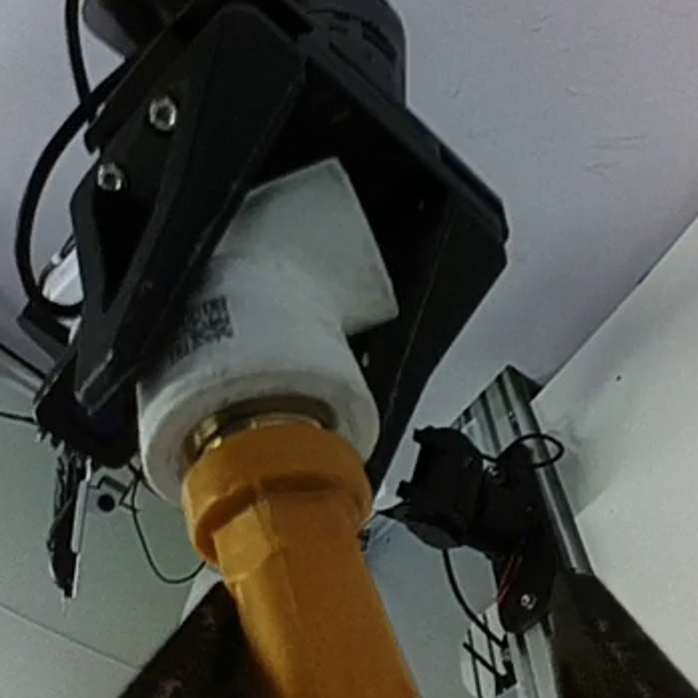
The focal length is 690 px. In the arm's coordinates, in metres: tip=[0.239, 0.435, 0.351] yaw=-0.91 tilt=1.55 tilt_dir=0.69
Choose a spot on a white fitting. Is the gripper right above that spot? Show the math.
White fitting: at (293, 281)
Going straight down, the gripper lands at: (418, 609)
Gap right in the image ≈ 0.013 m (measured parallel to the ground, though from here the point appears left of the landing spot)
Gap up in the image ≈ 0.040 m
Image right, in the arm's axes = (cos(yaw), sin(yaw)) = (cos(-0.91), sin(-0.91)) = (0.614, -0.790)
Image up, in the arm's axes = (-sin(yaw), cos(yaw)) = (0.790, 0.614)
Move = gap right × image right + gap up × image up = 0.013 × (0.614, -0.790) + 0.040 × (0.790, 0.614) = (0.040, 0.014) m
Target = tip + move = (0.239, 0.435) + (0.040, 0.014) = (0.279, 0.449) m
Distance to move = √(0.040² + 0.014²) = 0.042 m
Lined up (within 0.02 m)? 0.042 ≥ 0.02, so no
